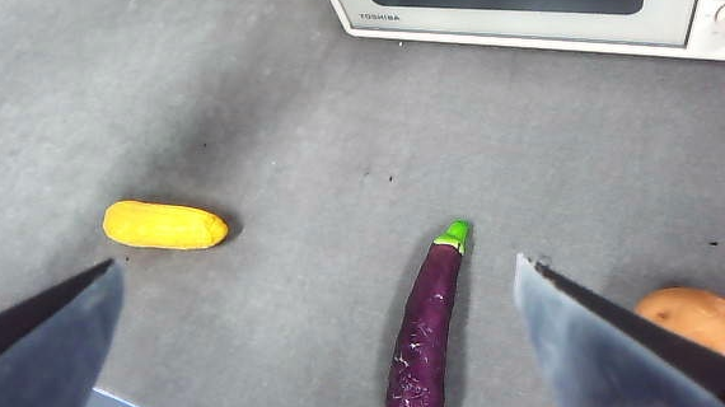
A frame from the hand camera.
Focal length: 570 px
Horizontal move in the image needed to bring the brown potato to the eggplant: left.
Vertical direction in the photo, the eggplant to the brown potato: up.
